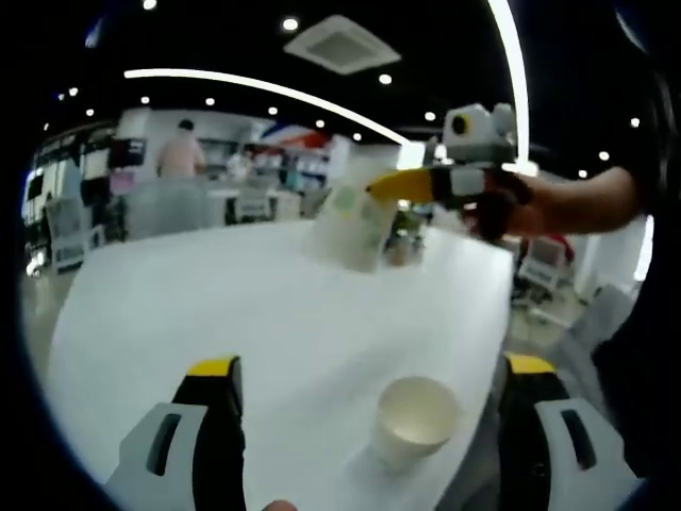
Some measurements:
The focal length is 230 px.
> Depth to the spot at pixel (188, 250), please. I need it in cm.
62.7 cm
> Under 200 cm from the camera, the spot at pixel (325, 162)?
nope
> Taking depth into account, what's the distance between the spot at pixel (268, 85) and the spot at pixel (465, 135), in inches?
148.2 in
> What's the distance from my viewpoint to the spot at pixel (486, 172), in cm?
16.8 cm
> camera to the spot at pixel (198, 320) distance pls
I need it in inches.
13.3 in
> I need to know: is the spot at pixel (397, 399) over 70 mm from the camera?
yep
